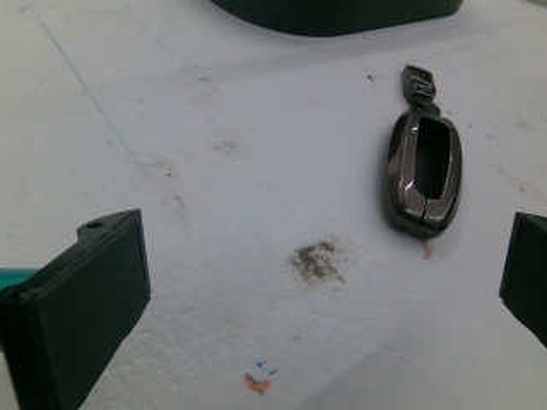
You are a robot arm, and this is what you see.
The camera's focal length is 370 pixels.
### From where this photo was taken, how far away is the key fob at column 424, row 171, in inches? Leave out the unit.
7.4

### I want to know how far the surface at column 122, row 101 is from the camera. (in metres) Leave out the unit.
0.196

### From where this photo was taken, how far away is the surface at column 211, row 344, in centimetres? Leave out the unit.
13.0

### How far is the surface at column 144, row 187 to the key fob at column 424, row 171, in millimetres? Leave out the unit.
137

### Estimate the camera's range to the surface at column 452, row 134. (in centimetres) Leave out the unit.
20.4

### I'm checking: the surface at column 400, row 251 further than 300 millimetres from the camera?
no

